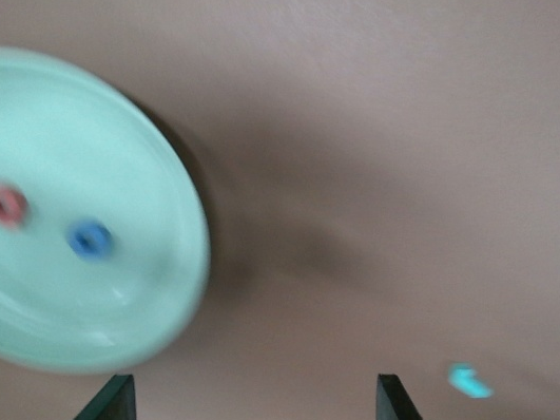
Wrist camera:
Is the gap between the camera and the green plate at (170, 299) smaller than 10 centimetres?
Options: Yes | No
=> No
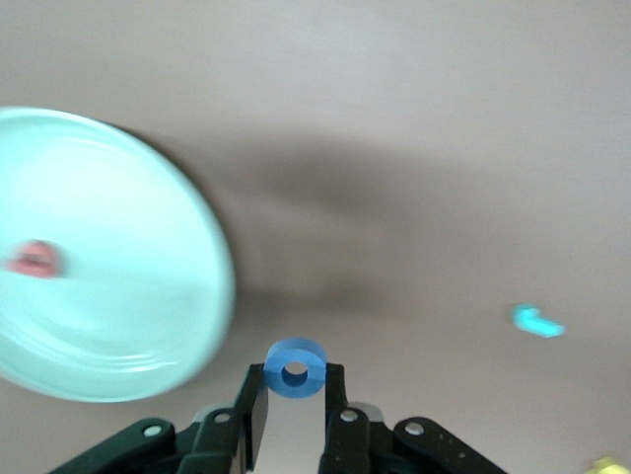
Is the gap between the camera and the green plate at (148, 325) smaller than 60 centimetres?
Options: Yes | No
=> Yes
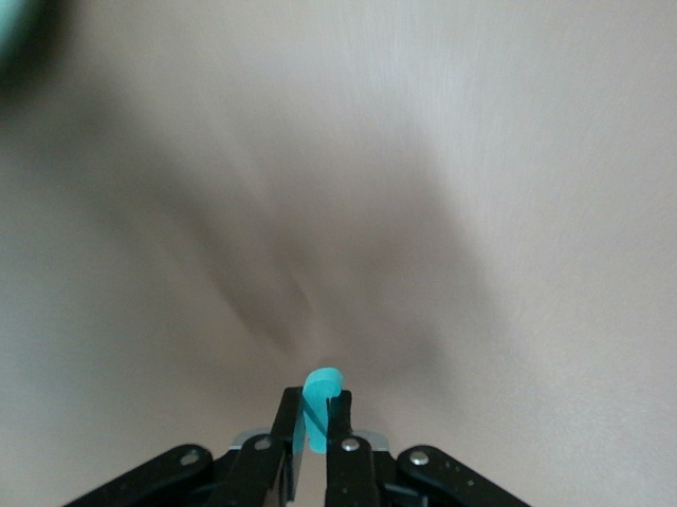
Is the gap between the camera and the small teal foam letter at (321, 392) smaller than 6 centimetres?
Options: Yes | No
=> No
